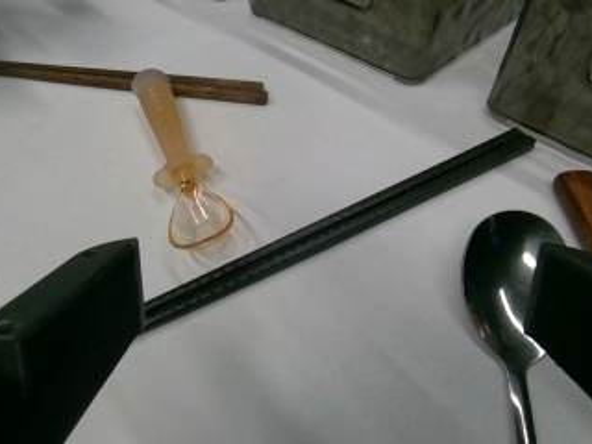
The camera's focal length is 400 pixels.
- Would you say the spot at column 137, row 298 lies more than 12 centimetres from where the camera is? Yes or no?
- no
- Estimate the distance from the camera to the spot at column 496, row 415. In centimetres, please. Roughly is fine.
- 12 centimetres
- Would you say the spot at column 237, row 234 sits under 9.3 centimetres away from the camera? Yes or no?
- no
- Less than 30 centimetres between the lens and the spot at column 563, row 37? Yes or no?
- yes
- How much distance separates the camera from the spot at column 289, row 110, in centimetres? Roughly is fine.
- 22 centimetres
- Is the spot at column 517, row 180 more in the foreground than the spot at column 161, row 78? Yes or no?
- yes
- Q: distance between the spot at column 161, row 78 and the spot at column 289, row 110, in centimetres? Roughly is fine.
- 7 centimetres
